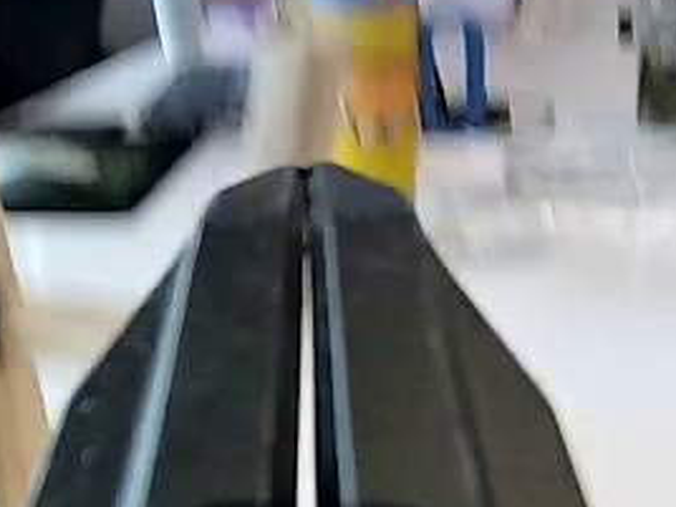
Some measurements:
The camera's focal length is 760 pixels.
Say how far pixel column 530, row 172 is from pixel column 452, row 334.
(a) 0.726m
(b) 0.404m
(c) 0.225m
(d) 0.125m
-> a
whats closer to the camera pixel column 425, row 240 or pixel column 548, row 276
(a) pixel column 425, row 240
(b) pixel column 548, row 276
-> a
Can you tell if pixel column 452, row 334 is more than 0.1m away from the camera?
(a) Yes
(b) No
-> b
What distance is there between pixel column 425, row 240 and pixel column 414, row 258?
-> 0.004m
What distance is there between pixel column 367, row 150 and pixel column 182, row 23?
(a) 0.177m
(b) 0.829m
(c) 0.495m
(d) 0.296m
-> b
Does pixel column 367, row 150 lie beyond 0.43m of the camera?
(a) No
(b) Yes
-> b
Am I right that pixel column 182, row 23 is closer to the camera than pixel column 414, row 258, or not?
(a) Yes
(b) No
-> b
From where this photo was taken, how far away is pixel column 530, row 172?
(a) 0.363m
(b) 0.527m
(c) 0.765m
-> c
